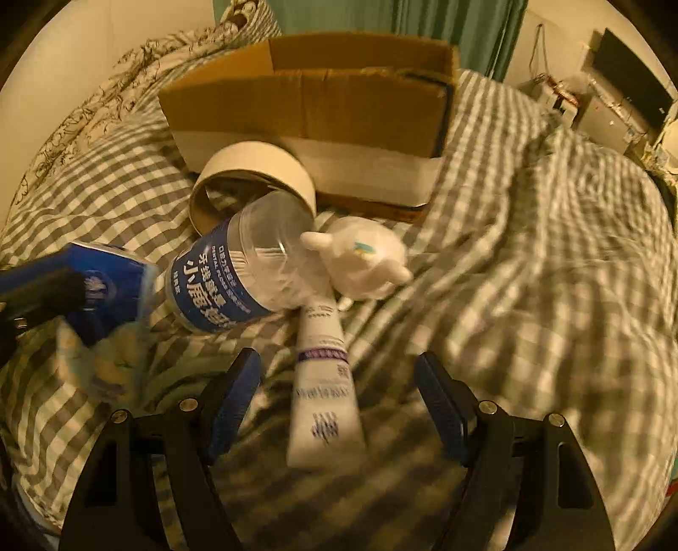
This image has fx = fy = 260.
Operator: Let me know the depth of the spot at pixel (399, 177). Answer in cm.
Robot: 15.0 cm
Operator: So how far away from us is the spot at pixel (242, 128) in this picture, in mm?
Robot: 143 mm
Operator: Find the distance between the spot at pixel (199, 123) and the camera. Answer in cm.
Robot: 14.5 cm
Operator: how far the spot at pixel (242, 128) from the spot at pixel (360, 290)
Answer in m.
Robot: 0.131 m
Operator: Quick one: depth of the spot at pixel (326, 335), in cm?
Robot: 13.5 cm
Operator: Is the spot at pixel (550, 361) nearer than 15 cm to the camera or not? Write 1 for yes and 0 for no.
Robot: 1
